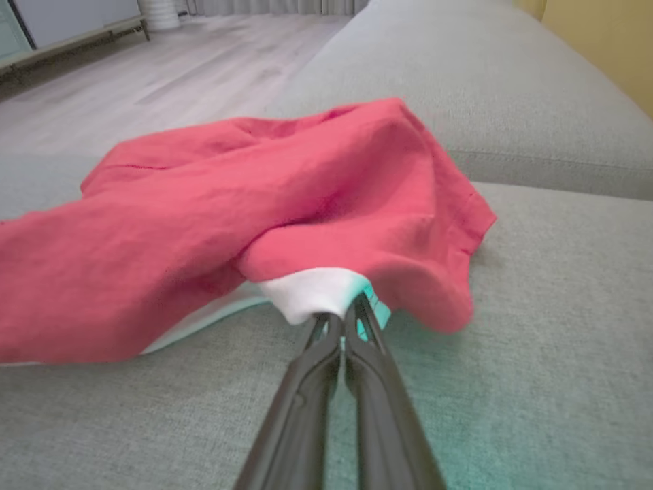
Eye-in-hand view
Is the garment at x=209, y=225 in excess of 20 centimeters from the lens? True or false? false
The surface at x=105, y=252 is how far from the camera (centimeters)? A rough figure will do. 12 centimeters
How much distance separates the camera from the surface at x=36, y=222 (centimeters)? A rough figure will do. 13 centimeters
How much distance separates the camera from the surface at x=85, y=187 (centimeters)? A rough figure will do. 18 centimeters
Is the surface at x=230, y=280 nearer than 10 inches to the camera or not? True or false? true
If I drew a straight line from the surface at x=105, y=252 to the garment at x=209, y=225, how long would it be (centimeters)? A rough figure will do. 4 centimeters
